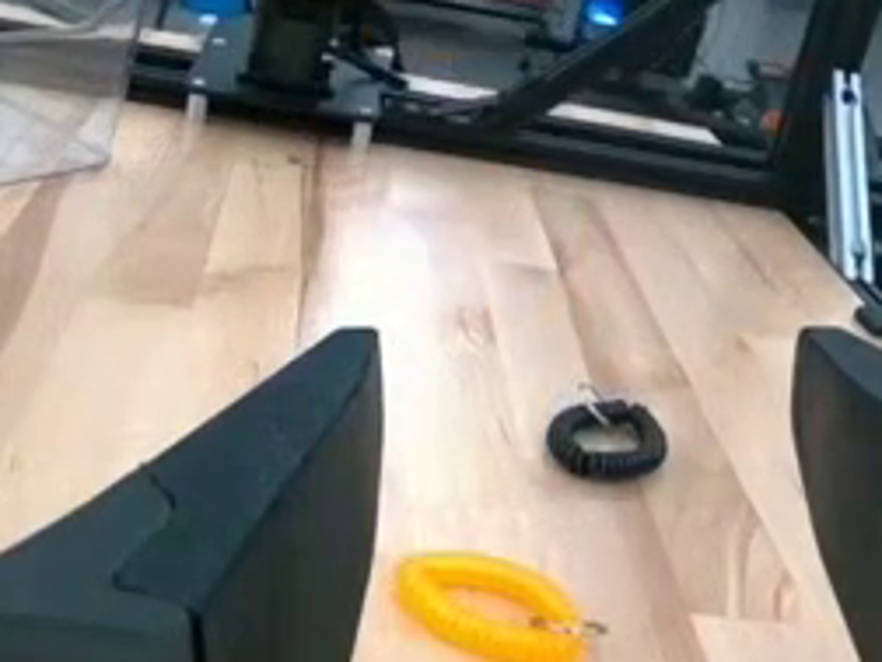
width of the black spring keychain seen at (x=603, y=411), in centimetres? 4.8
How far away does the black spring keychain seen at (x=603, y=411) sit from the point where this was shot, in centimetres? 48.0
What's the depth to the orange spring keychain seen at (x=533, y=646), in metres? 0.345
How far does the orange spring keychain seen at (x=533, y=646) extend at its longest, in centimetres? 6.2
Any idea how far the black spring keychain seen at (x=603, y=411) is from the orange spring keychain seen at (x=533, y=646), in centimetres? 14.7
